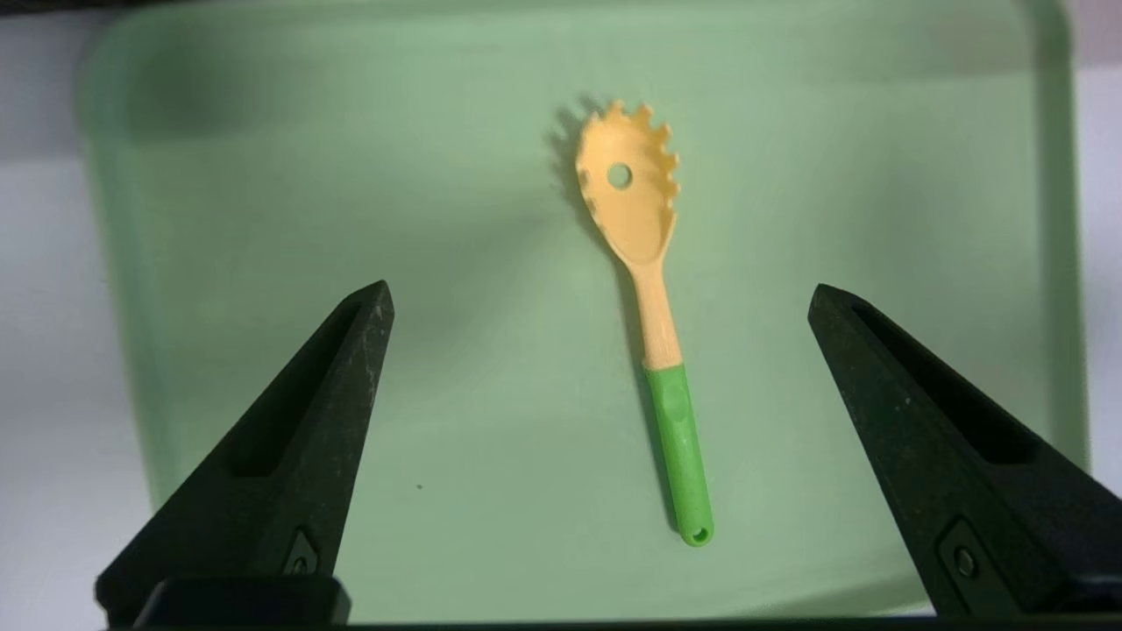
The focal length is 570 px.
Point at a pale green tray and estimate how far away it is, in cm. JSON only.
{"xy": [264, 218], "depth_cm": 20.7}
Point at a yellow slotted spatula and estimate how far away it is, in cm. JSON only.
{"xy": [658, 323], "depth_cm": 21.7}
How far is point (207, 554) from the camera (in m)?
0.063
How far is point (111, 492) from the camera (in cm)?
20.5
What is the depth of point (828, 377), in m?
0.244
